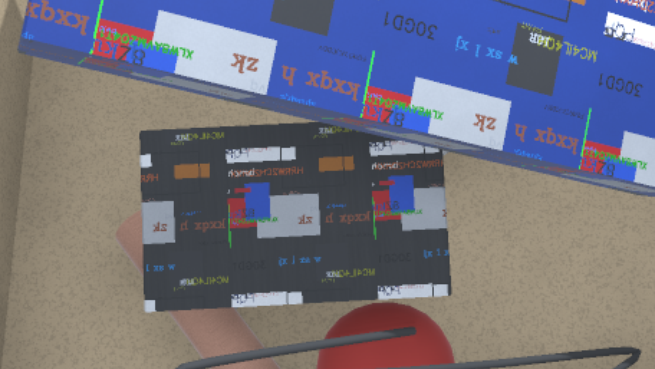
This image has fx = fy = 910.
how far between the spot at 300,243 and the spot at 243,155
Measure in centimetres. 4.4
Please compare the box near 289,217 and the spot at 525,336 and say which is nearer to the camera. box near 289,217
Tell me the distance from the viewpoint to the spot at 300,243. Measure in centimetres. 37.7
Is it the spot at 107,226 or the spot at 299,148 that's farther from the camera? spot at 107,226
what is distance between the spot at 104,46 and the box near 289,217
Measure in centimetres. 12.5
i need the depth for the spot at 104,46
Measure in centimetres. 28.0
